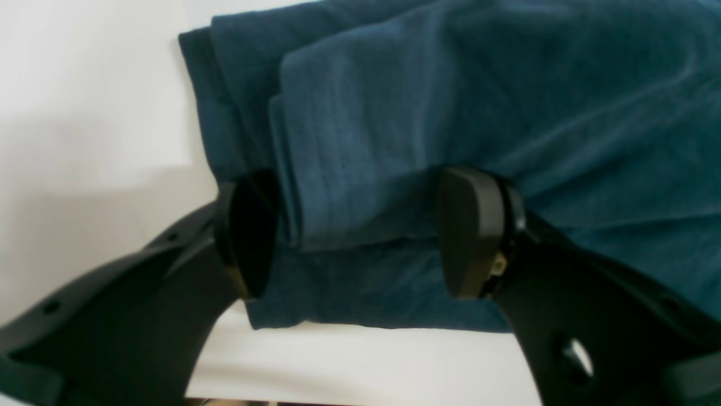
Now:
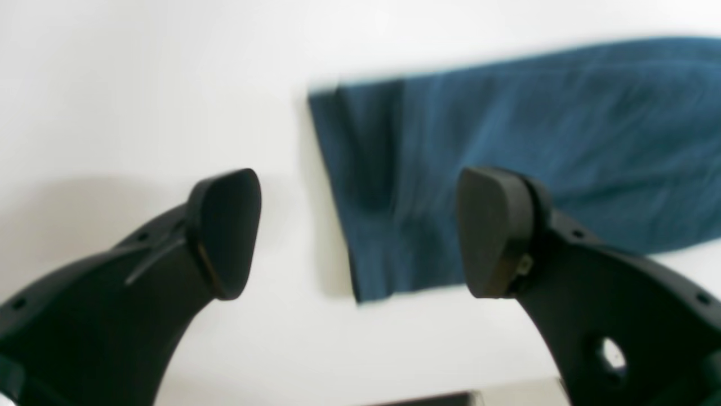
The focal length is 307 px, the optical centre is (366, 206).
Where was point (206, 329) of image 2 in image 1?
hidden
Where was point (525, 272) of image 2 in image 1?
on the gripper
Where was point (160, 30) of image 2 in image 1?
out of view
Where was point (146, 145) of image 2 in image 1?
[114, 60]
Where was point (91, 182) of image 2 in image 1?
[70, 112]
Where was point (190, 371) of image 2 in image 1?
hidden
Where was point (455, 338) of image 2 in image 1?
hidden
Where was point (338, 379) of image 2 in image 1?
[362, 363]
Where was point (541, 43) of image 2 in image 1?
out of view
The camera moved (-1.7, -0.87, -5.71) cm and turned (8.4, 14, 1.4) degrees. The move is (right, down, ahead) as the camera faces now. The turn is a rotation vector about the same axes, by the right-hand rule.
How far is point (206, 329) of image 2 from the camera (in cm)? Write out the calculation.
Same point in image 1: hidden, so can't triangulate
Depth ≈ 18.0 cm
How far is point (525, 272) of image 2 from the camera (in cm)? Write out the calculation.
Same point in image 1: it moves with the camera, so can't triangulate
Depth ≈ 7.7 cm
